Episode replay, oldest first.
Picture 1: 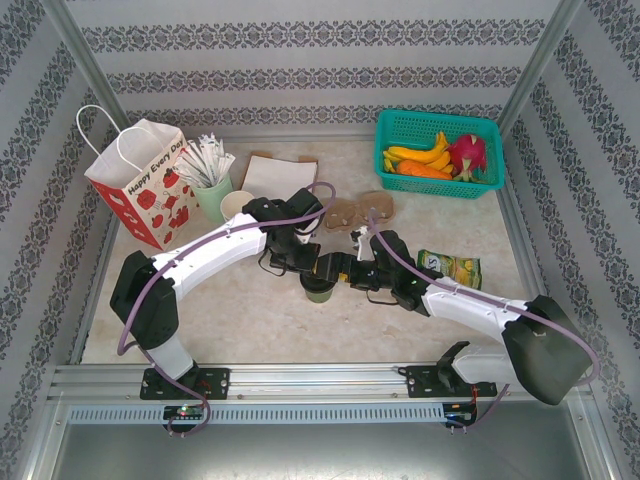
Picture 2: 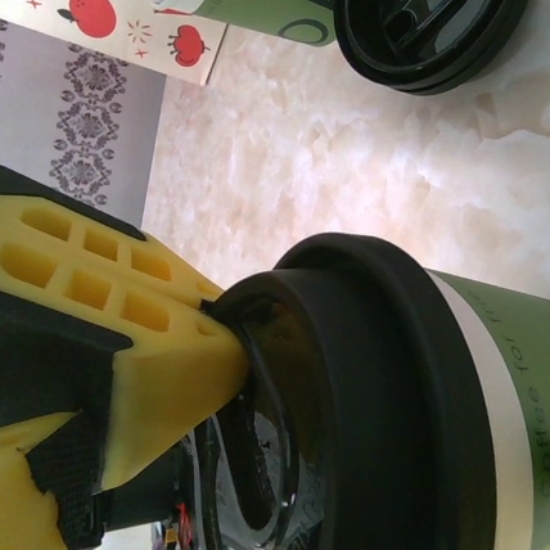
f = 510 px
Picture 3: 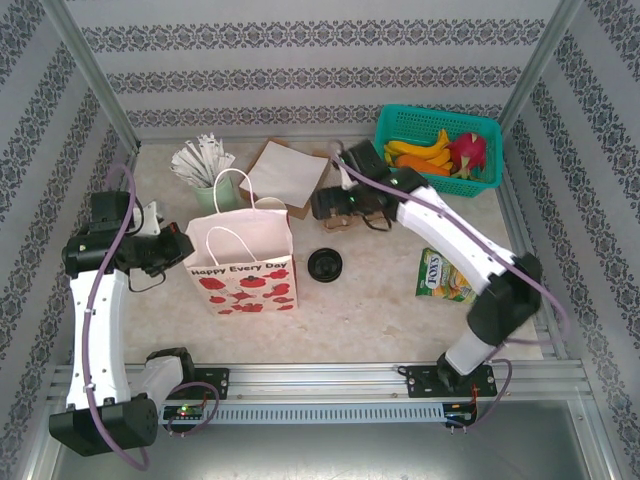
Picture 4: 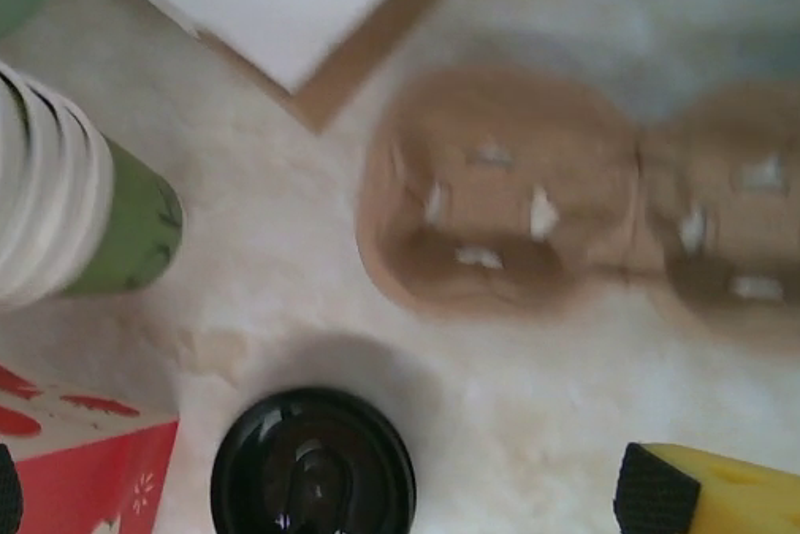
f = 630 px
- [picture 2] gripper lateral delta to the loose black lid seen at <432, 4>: Right 0.05 metres.
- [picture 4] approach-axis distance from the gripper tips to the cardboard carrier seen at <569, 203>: 0.19 metres.
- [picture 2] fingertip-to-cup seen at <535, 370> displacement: Right 0.04 metres, up 0.01 metres and forward 0.01 metres.
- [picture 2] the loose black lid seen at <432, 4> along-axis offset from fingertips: 0.18 metres.
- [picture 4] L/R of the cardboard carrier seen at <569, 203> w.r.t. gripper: Right.
